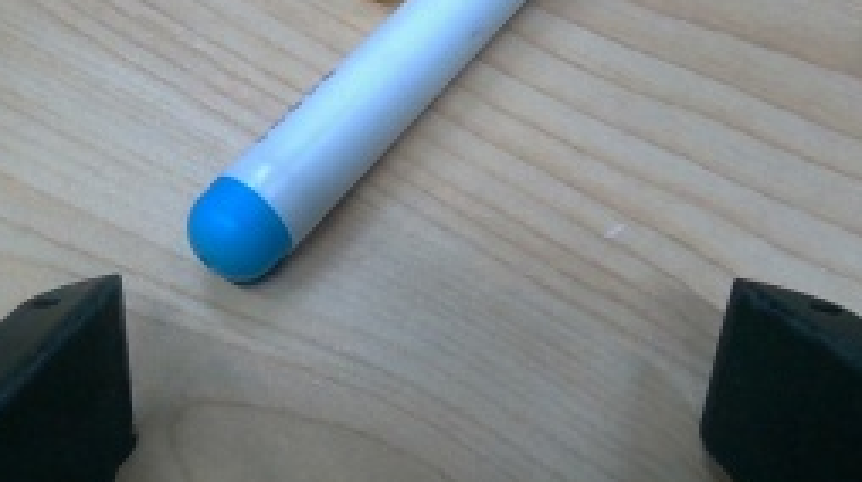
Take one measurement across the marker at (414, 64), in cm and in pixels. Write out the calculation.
Real span ≈ 1.4 cm
Endpoints: (378, 28), (440, 90)
Span in the image = sqrt((440 - 378)^2 + (90 - 28)^2) = 88 px
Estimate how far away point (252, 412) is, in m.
0.10
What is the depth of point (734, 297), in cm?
8.4
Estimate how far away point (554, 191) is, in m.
0.12
